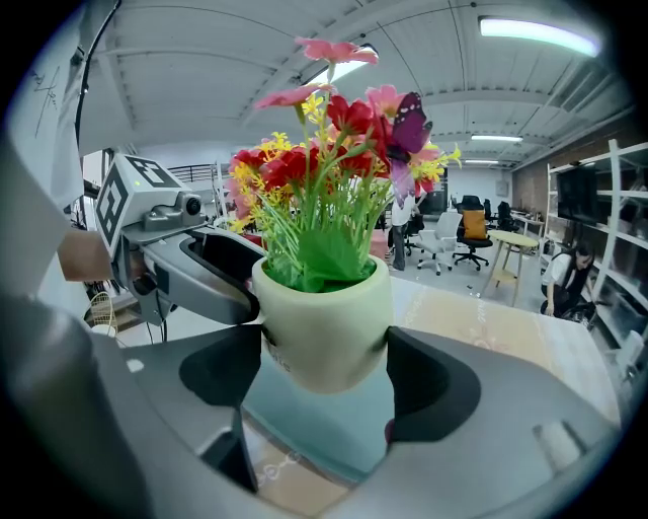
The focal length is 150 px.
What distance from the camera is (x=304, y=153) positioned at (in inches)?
2.54

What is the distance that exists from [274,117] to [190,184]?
6441mm

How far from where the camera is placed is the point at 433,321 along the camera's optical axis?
26.8cm

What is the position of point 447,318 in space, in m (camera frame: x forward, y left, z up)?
(0.267, -0.266, -0.140)

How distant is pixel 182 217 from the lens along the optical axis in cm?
13.2

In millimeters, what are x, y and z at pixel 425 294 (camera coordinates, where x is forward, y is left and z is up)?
(363, -272, -107)

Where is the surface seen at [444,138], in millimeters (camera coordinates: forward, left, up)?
(2933, -3281, 3163)

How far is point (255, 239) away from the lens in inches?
63.50

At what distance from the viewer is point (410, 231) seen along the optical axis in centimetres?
268.9

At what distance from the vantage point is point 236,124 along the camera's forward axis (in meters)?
2.201

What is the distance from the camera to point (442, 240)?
175.4cm

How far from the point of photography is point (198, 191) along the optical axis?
5.986 meters

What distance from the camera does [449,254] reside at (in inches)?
99.86
